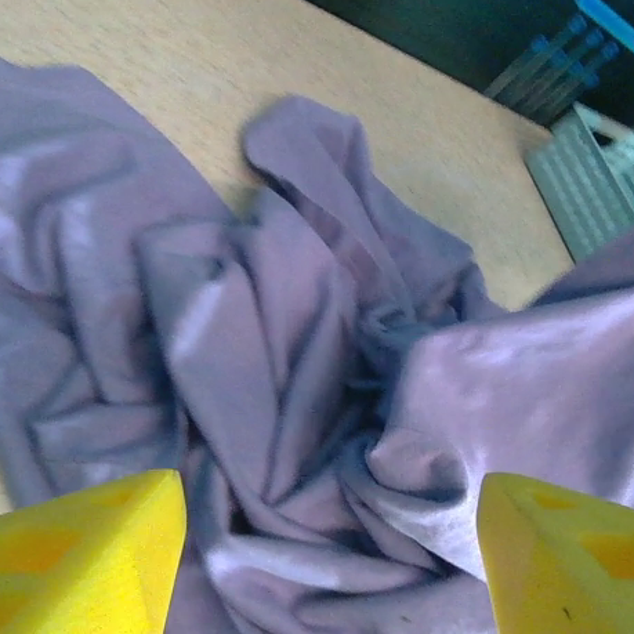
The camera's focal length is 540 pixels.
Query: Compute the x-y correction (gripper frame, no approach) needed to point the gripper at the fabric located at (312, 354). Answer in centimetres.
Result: You'd move 1.0 cm to the left and 7.6 cm down.
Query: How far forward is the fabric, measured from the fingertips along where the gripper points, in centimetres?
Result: About 16.5 cm along the axis.
